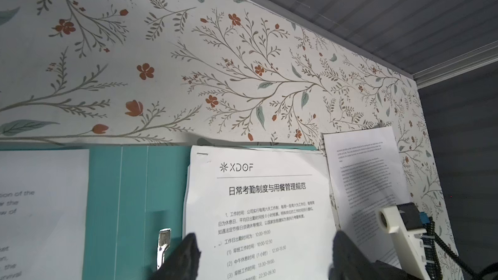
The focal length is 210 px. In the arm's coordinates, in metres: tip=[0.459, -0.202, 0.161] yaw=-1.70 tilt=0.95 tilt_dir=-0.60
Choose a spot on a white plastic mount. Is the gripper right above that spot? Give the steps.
White plastic mount: pixel (400, 225)
Where the gripper would land: (185, 225)
Error right in the image ≈ 0.255 m
Error up in the image ≈ -0.009 m
Image right, in the arm's axes = (cos(yaw), sin(yaw)) = (cos(-1.70), sin(-1.70)) = (-0.129, -0.992)
Image up, in the arm's axes = (-sin(yaw), cos(yaw)) = (0.992, -0.129)
Move = error right × image right + error up × image up = 0.255 × (-0.129, -0.992) + (-0.009) × (0.992, -0.129) = (-0.042, -0.252) m
Goal = tip + move = (0.459, -0.202) + (-0.042, -0.252) = (0.417, -0.454) m
Length of the move = √((-0.042)² + (-0.252)²) = 0.255 m
Lined up (within 0.02 m)? 0.255 ≥ 0.02, so no
